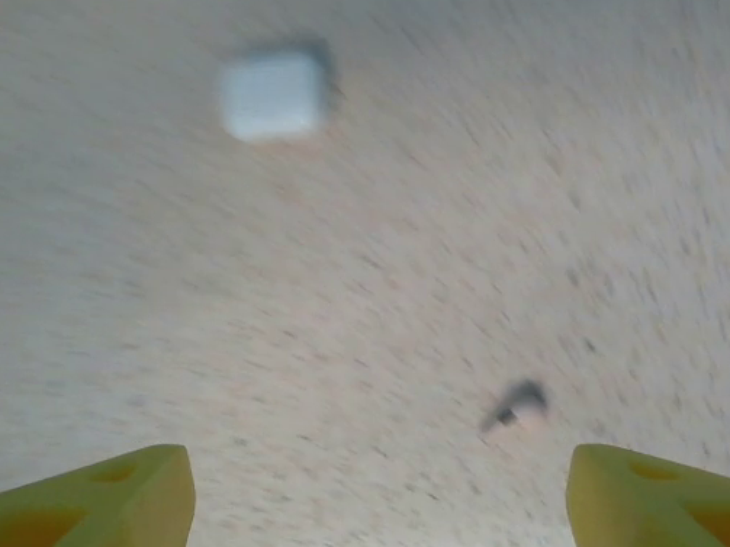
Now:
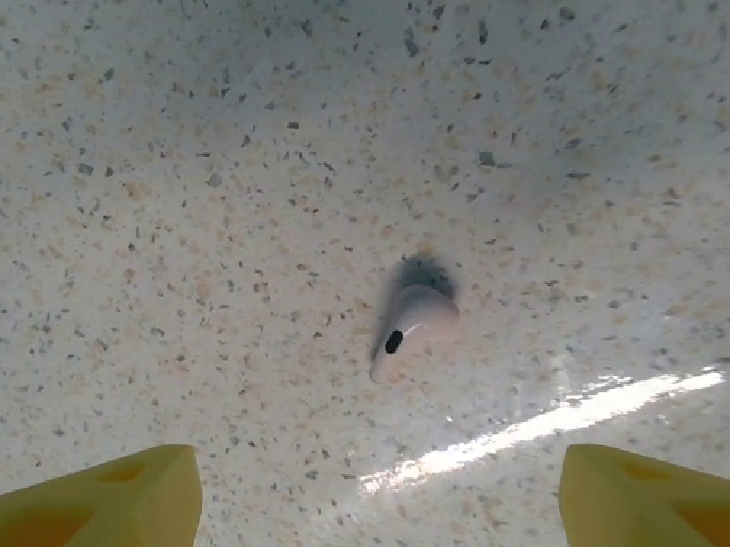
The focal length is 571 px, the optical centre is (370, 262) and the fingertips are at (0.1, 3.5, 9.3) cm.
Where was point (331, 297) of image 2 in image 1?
[475, 384]
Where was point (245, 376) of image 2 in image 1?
[401, 410]
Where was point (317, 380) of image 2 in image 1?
[443, 428]
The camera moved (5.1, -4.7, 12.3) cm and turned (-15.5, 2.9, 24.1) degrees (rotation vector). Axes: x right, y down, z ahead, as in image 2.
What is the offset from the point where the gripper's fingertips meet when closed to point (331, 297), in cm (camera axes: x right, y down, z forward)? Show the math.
In image 1: (475, 384)
Lens distortion: small
Corrected for the turn = (475, 384) rotated by (15.5, -2.9, -24.1) degrees = (453, 185)
Disparity in x = 453 - 331 = 122 px
Pixels from centre = 453 - 370 = 83 px
Depth = (focal length * move right - pixels from centre * move ahead) / disparity = (571 * 5.1 - 83 * 12.3) / 122 = (2912.1 - 1020.9) / 122 = 1891.2 / 122 = 15.5 cm
Right of the camera = (x - centre x) * depth / focal length = (331 - 370) * 15.5 / 571 = -1.1 cm
Down from the camera = (y - centre y) * depth / focal length = (297 - 262) * 15.5 / 571 = 1.0 cm
Offset = (right, down, depth) - fingertips = (-1.1, 1.0, 15.5) - (0.1, 3.5, 9.3) = (-1.2, -2.5, 6.2) cm
Would closing now pinch that exact spot? no
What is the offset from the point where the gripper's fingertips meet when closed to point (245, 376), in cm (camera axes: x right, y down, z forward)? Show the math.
In image 1: (401, 410)
Lens distortion: small
Corrected for the turn = (401, 410) rotated by (15.5, -2.9, -24.1) degrees = (397, 238)
Disparity in x = 397 - 245 = 152 px
Pixels from centre = 397 - 370 = 27 px
Depth = (focal length * move right - pixels from centre * move ahead) / disparity = (571 * 5.1 - 27 * 12.3) / 152 = (2912.1 - 332.1) / 152 = 2580 / 152 = 17.0 cm
Right of the camera = (x - centre x) * depth / focal length = (245 - 370) * 17.0 / 571 = -3.7 cm
Down from the camera = (y - centre y) * depth / focal length = (376 - 262) * 17.0 / 571 = 3.4 cm
Offset = (right, down, depth) - fingertips = (-3.7, 3.4, 17.0) - (0.1, 3.5, 9.3) = (-3.8, -0.1, 7.7) cm
Would closing now pinch that exact spot? no
